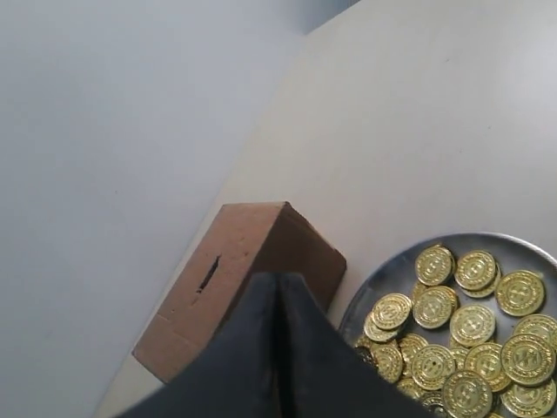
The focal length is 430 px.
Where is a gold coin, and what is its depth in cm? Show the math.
Location: (526, 356)
Edges: (528, 334), (528, 386)
Size in the image = 386 - 334 = 52 px
True size ≈ 3.3 cm
Distance = focal length * true size / size in the image = 430 * 3.3 / 52 = 27.3 cm
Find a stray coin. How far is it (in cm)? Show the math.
Location: (466, 395)
Edges: (441, 394), (492, 394)
Size in the image = 492 - 441 = 51 px
True size ≈ 3.4 cm
Distance = focal length * true size / size in the image = 430 * 3.4 / 51 = 28.7 cm
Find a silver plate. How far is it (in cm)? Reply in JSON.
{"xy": [513, 252], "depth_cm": 33.3}
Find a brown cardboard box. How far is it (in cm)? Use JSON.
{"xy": [250, 239], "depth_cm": 42.2}
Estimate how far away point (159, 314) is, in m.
0.465
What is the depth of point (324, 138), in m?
0.683
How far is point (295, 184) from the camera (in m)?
0.659
